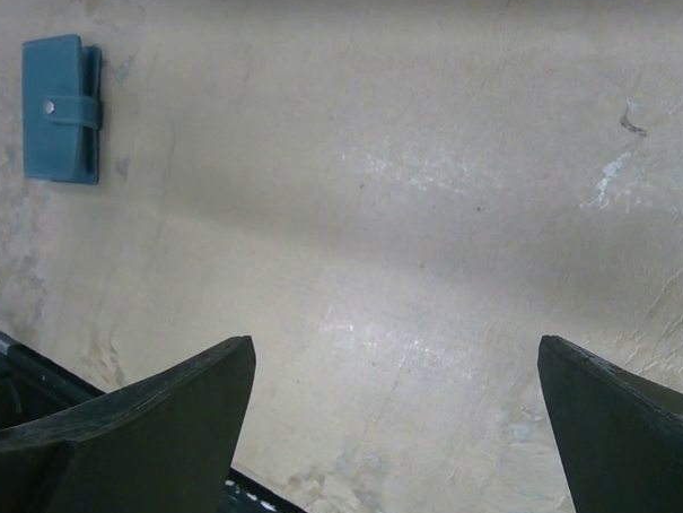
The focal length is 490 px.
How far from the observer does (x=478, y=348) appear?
0.24 m

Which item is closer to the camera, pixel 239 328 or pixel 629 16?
pixel 629 16

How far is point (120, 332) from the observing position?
39.8 cm

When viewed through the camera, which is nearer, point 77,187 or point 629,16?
point 629,16

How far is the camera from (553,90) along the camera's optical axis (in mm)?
214

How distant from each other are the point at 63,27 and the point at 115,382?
283 millimetres

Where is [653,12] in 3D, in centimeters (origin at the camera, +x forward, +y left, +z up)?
(19.0, -13.0, 10.2)

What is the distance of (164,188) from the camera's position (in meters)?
0.36

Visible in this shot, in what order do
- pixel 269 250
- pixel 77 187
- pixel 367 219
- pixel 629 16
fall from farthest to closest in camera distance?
1. pixel 77 187
2. pixel 269 250
3. pixel 367 219
4. pixel 629 16

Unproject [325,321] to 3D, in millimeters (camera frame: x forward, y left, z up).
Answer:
(290, 9, -38)

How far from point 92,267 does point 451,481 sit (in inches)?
12.62

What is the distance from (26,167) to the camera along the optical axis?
0.41 meters

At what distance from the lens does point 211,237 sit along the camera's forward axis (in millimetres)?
338

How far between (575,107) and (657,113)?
3.4cm

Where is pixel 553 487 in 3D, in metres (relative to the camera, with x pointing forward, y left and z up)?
(0.222, -0.102, -0.111)

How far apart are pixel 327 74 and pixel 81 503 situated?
0.25 meters

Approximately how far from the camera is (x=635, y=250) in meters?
0.20

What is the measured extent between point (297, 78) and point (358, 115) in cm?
4.9

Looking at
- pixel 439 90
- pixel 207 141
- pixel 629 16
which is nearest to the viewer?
pixel 629 16

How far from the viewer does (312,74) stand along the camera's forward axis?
0.942 feet

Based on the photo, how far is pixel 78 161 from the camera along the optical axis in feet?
1.25

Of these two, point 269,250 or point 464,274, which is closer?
point 464,274

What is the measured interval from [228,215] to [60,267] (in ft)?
0.65
